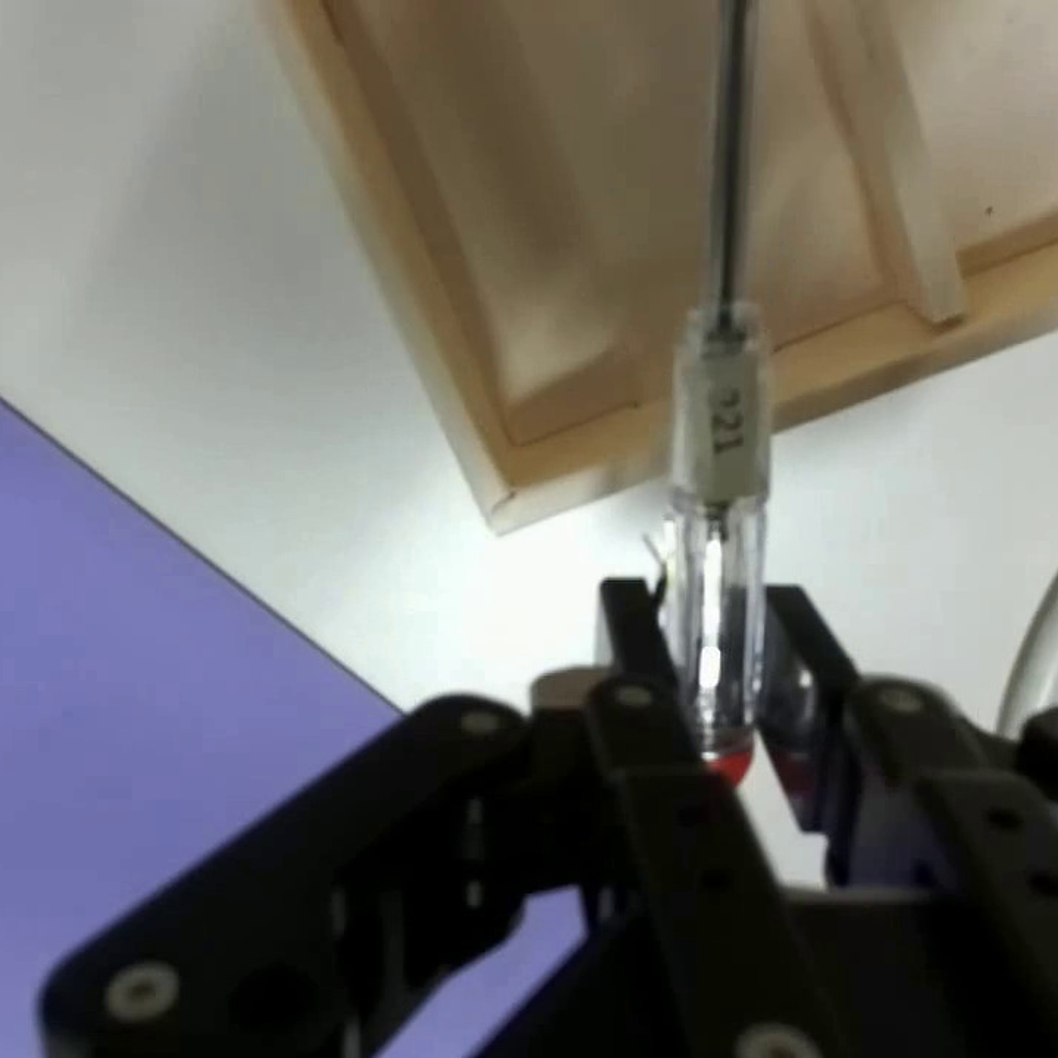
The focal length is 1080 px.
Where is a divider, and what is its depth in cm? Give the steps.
Pixel: (897, 193)
Opposite edges: (857, 170), (927, 149)
Apparent span = √((927 - 857)² + (170 - 149)²) = 73 px
Physical span ≈ 1.3 cm
Depth = focal length × physical span / apparent span = 1080 × 1.3 / 73 = 19.2 cm
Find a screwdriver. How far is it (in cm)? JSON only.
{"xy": [723, 419], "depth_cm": 15.8}
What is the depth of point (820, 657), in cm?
14.2
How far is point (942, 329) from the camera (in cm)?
19.4
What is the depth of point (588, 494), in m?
0.203
